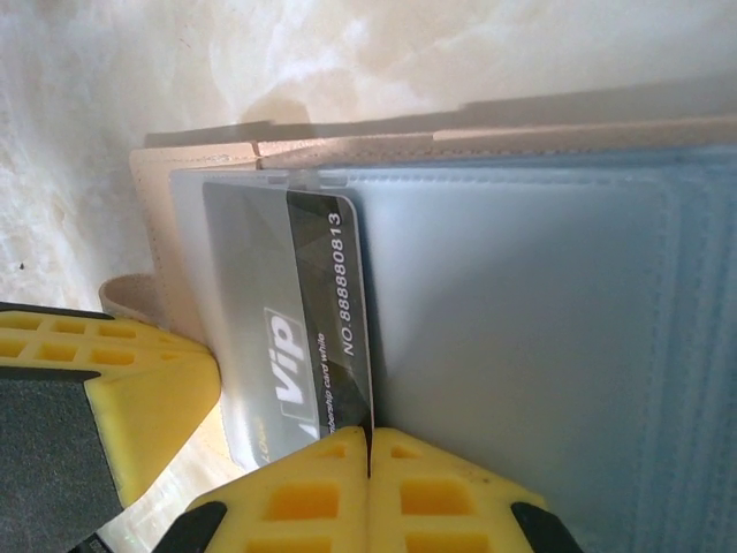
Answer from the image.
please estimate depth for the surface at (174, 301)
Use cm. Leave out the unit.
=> 14.1
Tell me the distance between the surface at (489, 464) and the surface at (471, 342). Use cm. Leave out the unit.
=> 2.2
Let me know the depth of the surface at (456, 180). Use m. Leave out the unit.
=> 0.064
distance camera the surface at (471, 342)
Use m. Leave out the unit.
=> 0.070
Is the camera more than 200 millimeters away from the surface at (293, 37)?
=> Nope
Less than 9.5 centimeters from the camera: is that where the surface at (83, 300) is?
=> Nope
